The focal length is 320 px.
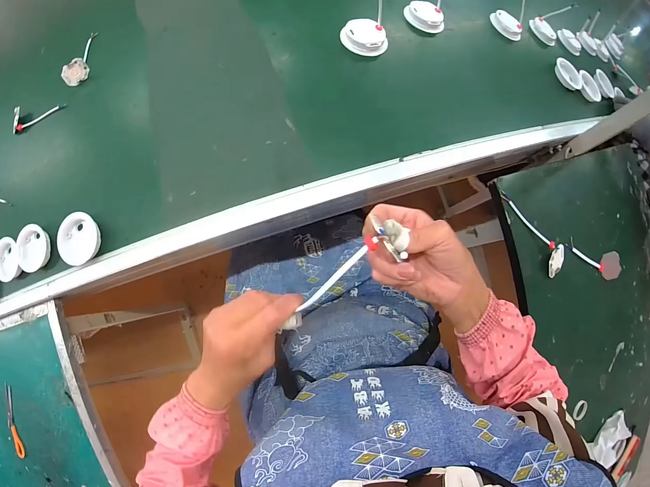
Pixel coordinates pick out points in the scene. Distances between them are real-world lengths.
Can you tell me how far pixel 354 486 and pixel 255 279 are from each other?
16.65 inches

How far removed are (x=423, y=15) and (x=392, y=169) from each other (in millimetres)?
304

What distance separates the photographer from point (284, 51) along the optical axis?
0.412 m

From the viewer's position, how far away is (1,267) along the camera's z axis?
1.028 feet

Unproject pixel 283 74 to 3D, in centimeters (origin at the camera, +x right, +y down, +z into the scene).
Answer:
(-4.8, -24.1, 40.8)

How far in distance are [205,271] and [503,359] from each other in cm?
97.0

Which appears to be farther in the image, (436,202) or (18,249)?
(436,202)

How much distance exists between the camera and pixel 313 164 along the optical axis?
39.1 centimetres

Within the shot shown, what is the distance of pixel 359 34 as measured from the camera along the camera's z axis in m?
0.401

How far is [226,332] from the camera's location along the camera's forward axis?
0.254m

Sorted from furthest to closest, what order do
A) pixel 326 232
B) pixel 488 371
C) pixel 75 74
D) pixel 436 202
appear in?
pixel 436 202
pixel 326 232
pixel 75 74
pixel 488 371

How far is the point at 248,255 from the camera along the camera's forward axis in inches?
23.30

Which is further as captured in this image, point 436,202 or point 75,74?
point 436,202

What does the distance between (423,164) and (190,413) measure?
1.316 ft

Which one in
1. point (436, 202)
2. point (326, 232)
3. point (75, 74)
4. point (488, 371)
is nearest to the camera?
point (488, 371)

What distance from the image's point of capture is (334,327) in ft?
1.472

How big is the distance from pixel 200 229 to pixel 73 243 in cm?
19.5

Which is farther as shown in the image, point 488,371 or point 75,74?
point 75,74

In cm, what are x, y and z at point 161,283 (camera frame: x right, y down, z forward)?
(-60.7, 14.7, 107.8)

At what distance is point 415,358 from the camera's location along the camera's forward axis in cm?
40.5

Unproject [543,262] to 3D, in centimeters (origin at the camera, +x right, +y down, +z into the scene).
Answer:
(35.5, 2.3, 42.4)

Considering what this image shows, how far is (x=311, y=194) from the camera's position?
37.8cm

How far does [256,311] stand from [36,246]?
0.371m
